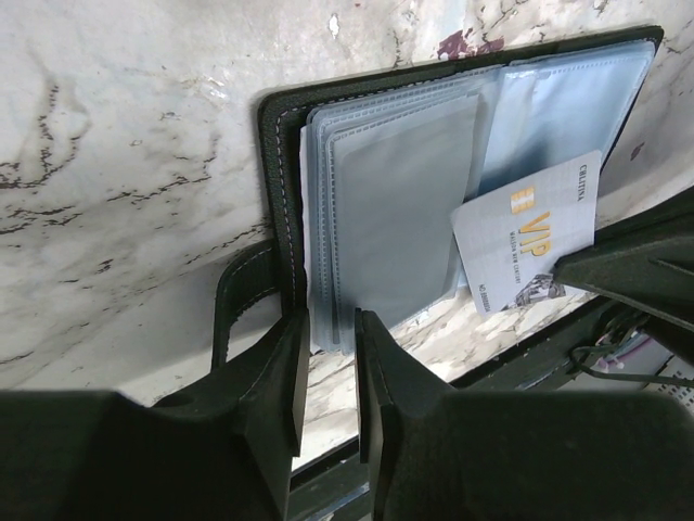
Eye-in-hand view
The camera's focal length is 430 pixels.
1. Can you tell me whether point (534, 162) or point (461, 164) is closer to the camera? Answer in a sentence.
Of point (534, 162) and point (461, 164), the shallower in depth is point (461, 164).
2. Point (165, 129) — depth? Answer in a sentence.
Along the camera's viewing axis, point (165, 129) is 9.3 cm out.
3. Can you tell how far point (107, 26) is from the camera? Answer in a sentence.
The camera is separated from point (107, 26) by 7.7 cm.
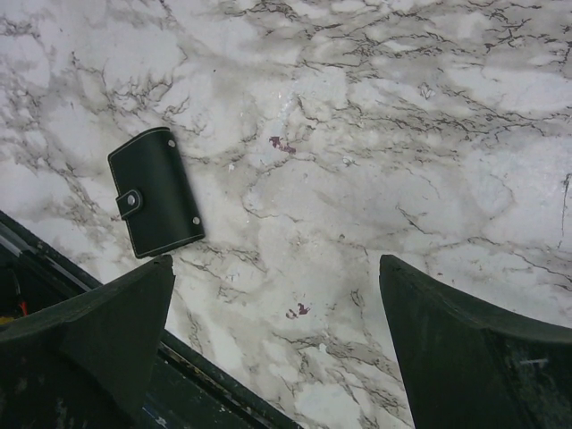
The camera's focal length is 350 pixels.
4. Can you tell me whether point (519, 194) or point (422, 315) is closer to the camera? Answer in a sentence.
Of point (519, 194) and point (422, 315), the shallower in depth is point (422, 315).
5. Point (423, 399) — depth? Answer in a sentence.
Along the camera's viewing axis, point (423, 399) is 10.1 cm out.
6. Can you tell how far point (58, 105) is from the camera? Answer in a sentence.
The camera is separated from point (58, 105) by 39.0 cm.
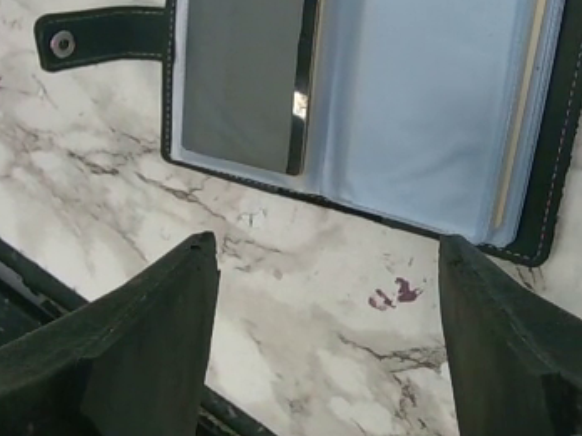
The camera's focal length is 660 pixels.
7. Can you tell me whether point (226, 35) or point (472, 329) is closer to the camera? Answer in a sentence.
Of point (226, 35) and point (472, 329), the shallower in depth is point (472, 329).
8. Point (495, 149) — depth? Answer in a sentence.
Along the camera's viewing axis, point (495, 149) is 19.9 cm out.
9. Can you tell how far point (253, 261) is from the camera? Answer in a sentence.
The camera is separated from point (253, 261) by 27.3 cm.
